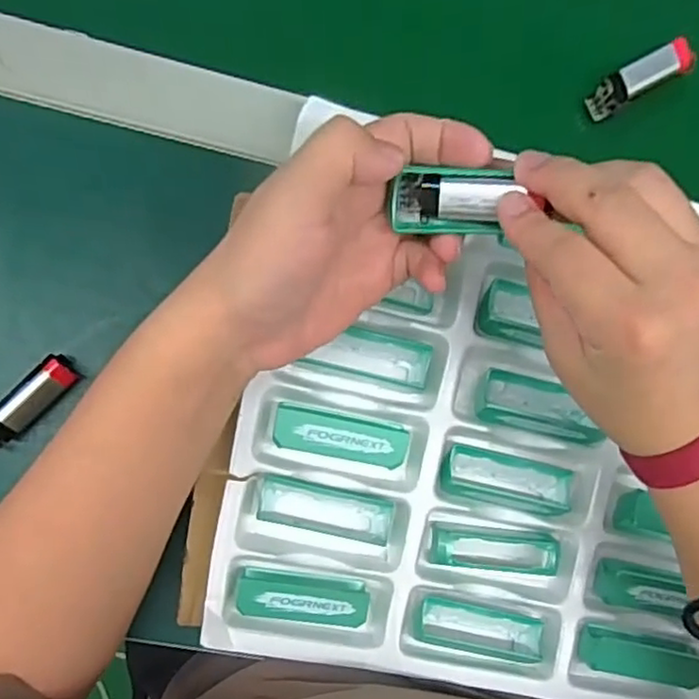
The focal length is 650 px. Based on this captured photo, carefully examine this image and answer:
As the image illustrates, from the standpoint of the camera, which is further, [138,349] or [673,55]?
[673,55]

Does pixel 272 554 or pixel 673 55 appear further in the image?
pixel 673 55

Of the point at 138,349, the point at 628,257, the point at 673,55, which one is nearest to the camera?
the point at 628,257

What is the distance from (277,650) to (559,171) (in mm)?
294

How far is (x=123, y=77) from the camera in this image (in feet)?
1.339

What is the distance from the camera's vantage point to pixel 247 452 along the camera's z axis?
0.375 meters

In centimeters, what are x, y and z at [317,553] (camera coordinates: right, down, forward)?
(-1.9, 12.6, 37.8)

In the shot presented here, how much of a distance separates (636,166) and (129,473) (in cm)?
25.4

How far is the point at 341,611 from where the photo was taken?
0.364m

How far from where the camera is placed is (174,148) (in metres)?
0.413

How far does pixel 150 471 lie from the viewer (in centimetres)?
31.4

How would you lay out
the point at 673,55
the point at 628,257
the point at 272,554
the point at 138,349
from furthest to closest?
the point at 673,55 > the point at 272,554 > the point at 138,349 > the point at 628,257

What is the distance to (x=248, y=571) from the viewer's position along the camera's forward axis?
1.255 feet

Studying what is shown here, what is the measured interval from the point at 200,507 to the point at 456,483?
15.6cm

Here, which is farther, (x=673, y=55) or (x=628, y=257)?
(x=673, y=55)

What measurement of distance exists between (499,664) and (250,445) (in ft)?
0.679

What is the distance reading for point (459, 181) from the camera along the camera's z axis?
1.031 feet

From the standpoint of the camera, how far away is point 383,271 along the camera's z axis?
0.341 meters

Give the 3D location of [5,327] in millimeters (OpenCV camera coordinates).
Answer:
(-200, -7, 396)

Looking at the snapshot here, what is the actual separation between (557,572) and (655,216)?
227mm

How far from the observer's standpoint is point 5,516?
12.39 inches

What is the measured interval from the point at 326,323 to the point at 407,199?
0.221ft

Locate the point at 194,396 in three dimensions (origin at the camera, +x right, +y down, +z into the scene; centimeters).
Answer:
(-7.2, 2.5, 30.9)
